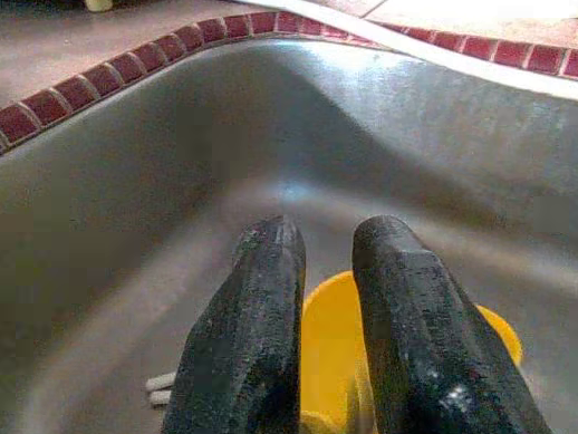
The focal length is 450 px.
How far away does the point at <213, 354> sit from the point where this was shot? around 0.061 m
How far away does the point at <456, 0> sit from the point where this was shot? around 0.341 m
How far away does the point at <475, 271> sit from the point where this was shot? around 0.332 m
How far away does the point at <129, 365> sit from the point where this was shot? around 0.284 m
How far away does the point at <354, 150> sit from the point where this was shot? around 0.349 m
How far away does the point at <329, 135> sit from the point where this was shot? around 0.350 m
